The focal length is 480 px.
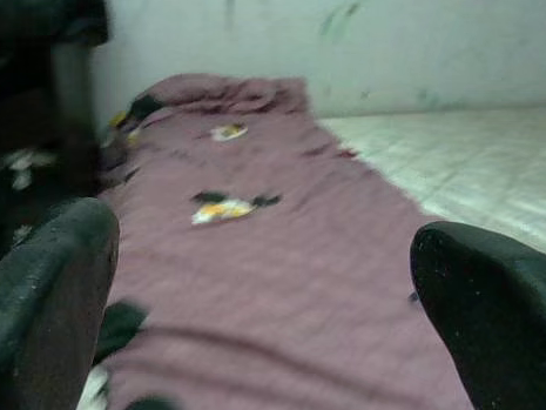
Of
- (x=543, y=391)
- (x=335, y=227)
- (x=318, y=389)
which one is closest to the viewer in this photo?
(x=543, y=391)

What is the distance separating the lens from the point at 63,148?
1.011 metres

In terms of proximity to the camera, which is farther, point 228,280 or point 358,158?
point 358,158

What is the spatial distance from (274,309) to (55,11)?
75.8 centimetres

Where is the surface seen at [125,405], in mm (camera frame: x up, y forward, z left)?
(-139, 326, 103)

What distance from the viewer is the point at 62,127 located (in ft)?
3.224

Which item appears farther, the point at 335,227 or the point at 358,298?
the point at 335,227

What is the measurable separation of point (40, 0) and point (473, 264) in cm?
98.6

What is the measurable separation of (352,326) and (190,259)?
206 millimetres

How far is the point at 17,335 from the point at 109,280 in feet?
0.139

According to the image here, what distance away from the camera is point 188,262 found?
0.521 meters

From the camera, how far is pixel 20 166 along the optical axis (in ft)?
3.245

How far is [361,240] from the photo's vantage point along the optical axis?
0.567m

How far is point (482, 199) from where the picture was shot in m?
0.763

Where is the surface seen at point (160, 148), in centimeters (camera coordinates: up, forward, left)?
(11.7, 97.5, 23.4)

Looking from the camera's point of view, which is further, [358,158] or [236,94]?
[236,94]

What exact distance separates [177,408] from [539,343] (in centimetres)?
28.9

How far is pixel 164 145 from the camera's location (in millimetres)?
992

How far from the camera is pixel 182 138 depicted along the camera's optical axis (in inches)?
41.98

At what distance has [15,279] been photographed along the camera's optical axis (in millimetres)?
63

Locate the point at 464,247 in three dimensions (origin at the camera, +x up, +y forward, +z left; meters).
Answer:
(-0.007, 0.086, -0.034)

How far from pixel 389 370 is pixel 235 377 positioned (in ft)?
0.363

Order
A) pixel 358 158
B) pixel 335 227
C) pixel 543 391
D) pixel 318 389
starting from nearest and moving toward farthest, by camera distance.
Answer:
pixel 543 391 < pixel 318 389 < pixel 335 227 < pixel 358 158
